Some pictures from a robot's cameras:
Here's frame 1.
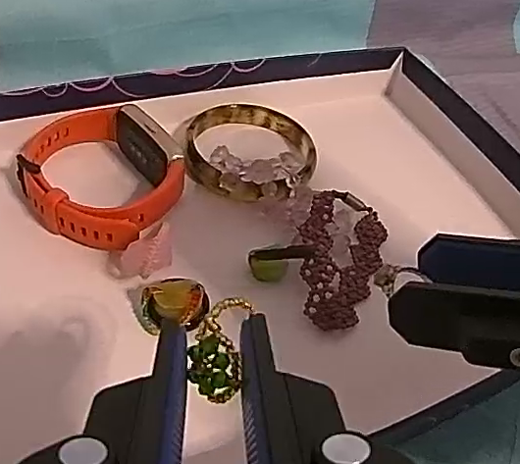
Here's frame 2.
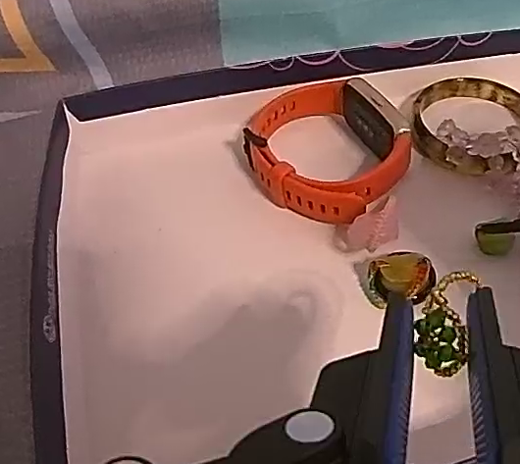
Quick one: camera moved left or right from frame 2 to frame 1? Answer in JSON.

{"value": "right"}

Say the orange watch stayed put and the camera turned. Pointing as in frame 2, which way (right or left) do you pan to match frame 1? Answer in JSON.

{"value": "right"}

